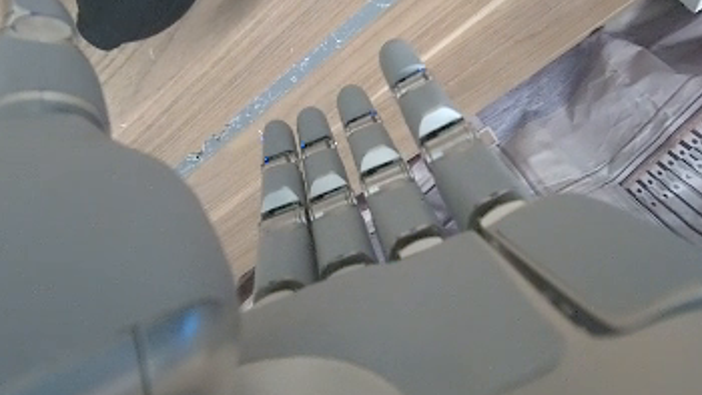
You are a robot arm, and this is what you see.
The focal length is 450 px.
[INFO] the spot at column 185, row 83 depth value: 30.5 centimeters
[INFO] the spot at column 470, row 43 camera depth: 42.3 centimeters
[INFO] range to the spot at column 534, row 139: 54.7 centimeters
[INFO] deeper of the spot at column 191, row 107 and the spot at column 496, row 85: the spot at column 496, row 85
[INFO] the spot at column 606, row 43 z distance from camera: 50.1 centimeters
